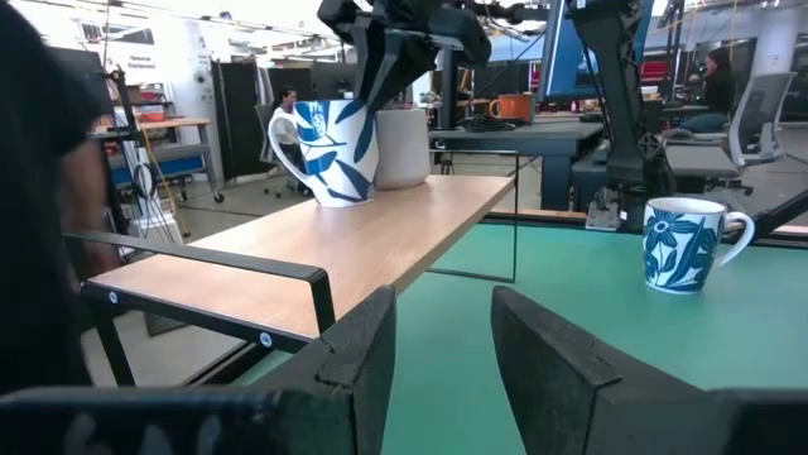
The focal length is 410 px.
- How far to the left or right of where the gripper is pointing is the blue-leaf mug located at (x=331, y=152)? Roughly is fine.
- left by 9 centimeters
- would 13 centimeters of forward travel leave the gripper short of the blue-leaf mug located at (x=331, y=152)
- yes
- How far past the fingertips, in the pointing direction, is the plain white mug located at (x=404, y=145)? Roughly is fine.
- 39 centimeters
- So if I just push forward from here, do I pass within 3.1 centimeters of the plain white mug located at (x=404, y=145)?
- yes
